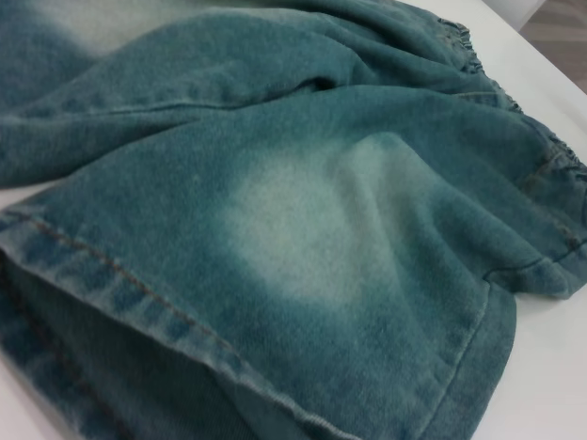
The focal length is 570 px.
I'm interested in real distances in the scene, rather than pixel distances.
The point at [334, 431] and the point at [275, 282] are 6.5 centimeters apart.
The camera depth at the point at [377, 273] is 28.5 centimeters.
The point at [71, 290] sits 19.2 centimeters from the camera.
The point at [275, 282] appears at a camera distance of 24.6 centimeters.
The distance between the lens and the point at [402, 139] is 37.9 centimeters.
